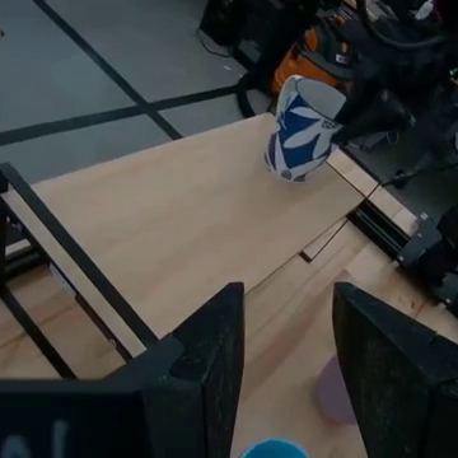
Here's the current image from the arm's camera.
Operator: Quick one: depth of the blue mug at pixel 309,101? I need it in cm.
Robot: 50.3 cm or so.
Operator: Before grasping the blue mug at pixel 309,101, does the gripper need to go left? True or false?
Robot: false
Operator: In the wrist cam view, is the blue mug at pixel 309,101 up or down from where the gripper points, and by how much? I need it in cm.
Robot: Move 3.5 cm up.
